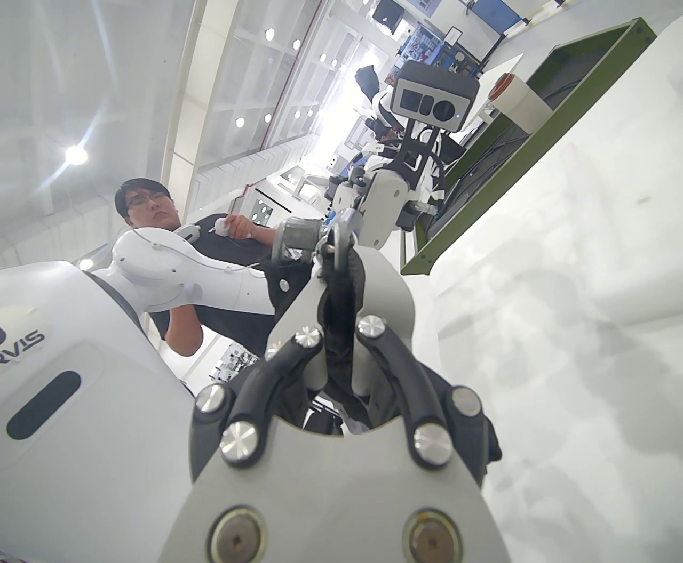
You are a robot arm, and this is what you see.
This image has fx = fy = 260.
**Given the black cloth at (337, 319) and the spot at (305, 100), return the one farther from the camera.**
The spot at (305, 100).

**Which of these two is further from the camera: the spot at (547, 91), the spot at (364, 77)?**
The spot at (364, 77).

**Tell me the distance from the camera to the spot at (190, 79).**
Approximately 4.12 metres.

